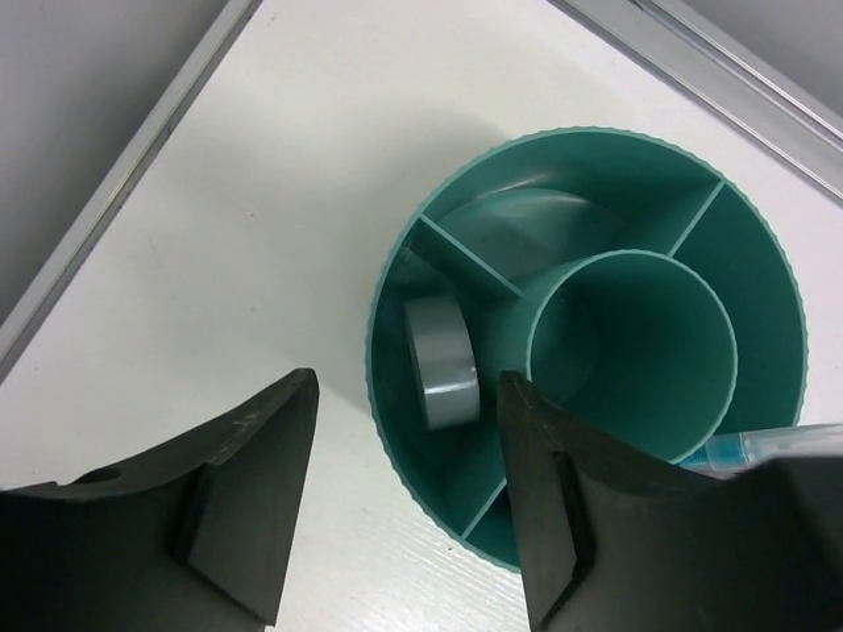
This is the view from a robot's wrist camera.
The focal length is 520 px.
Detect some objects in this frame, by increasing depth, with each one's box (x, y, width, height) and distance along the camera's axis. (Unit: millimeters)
- clear plastic tube: [678, 424, 165, 51]; 160 mm
- green round desk organizer: [366, 128, 441, 439]; 173 mm

